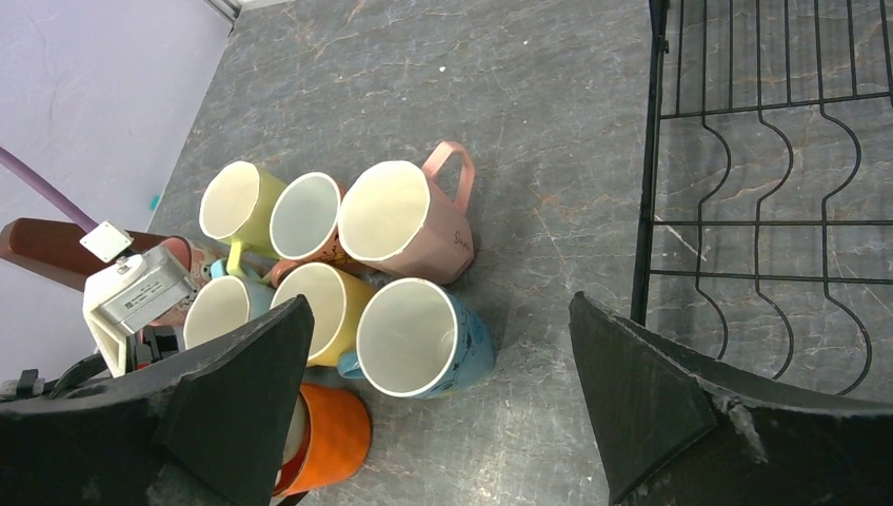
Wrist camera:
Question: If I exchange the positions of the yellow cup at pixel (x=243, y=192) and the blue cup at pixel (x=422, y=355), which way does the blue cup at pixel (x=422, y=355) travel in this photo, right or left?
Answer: Left

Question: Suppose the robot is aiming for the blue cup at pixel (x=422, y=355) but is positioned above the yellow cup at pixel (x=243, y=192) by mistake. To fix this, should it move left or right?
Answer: Right

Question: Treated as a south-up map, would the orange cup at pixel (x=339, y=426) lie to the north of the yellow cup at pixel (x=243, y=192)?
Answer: Yes

